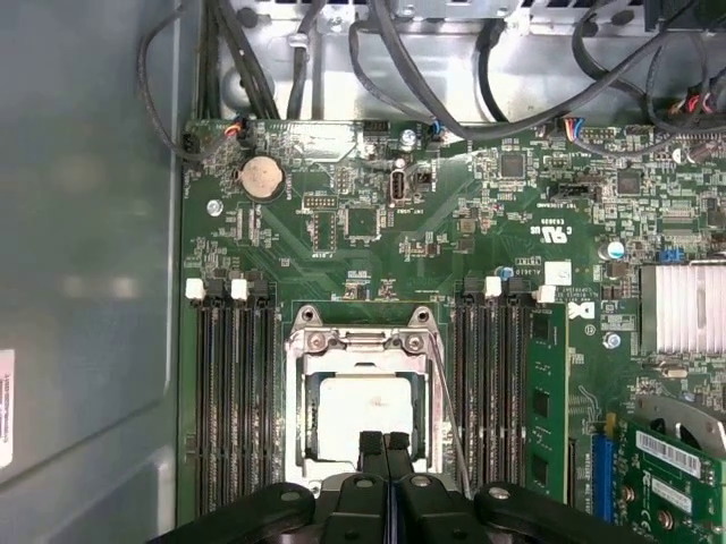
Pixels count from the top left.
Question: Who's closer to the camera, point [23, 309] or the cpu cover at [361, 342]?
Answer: point [23, 309]

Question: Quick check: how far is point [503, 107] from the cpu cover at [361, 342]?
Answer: Best guess: 0.143 m.

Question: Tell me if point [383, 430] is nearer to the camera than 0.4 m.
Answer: yes

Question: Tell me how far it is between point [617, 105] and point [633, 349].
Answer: Roughly 0.126 m in a straight line.

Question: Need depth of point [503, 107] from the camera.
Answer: Approximately 0.235 m.

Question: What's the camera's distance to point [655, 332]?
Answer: The depth is 0.208 m.

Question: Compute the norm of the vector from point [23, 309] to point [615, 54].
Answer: That's roughly 0.286 m.

